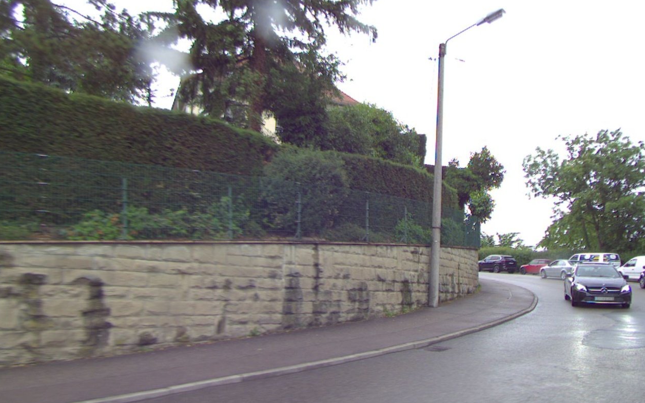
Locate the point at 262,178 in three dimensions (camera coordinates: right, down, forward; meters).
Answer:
(-1.29, -0.47, 10.97)

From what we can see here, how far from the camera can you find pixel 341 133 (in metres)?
15.7

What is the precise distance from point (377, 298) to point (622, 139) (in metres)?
38.1

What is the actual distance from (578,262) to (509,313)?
23708 mm

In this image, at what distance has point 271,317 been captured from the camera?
33.7 ft

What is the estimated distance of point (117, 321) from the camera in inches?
316

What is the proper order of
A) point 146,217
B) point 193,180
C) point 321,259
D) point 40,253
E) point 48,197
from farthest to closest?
point 321,259 > point 193,180 > point 146,217 > point 48,197 > point 40,253

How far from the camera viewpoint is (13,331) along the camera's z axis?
709 cm

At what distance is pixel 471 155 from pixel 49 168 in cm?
1864

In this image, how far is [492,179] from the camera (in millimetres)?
23072

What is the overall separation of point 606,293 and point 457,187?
7.40 metres

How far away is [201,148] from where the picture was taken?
396 inches

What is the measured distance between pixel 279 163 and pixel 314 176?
109 centimetres

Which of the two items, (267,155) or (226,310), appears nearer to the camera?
(226,310)

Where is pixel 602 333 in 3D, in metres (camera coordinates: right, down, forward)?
(5.90, 2.68, 10.57)

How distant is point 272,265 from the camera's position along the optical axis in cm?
1040

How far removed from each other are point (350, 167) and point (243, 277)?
4974 millimetres

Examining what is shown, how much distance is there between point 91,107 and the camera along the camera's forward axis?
8.77 m

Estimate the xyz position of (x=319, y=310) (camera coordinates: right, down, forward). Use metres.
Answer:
(-0.07, 2.37, 11.29)

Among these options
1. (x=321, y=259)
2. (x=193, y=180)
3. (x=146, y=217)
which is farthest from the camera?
(x=321, y=259)

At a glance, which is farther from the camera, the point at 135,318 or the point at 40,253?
the point at 135,318

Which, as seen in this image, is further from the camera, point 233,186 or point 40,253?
point 233,186

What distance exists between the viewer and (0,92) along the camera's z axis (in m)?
7.98
